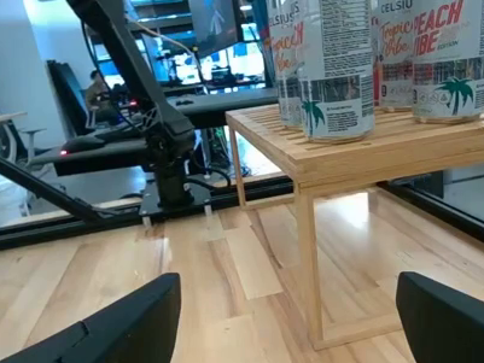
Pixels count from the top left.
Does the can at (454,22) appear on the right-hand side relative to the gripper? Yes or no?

yes

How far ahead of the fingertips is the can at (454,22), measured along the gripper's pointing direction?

22.1 centimetres

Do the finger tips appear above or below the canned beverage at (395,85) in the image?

below

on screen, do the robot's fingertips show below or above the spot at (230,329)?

above

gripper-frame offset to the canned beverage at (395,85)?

right by 12.9 centimetres, up by 4.5 centimetres, forward by 31.6 centimetres

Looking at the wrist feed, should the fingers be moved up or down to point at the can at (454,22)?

up

